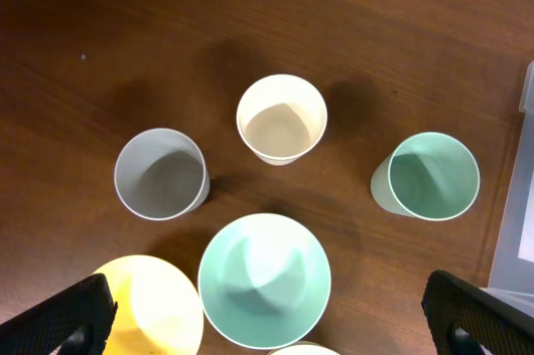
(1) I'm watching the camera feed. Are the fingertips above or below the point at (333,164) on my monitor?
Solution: below
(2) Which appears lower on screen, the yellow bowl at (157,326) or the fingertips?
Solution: the yellow bowl at (157,326)
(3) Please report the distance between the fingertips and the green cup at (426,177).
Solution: about 300 millimetres
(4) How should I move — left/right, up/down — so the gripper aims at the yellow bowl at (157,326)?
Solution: 116 millimetres to the left and 212 millimetres down
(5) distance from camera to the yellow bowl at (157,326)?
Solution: about 331 millimetres
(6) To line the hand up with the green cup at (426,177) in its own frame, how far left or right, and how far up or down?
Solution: 164 millimetres to the right and 82 millimetres down
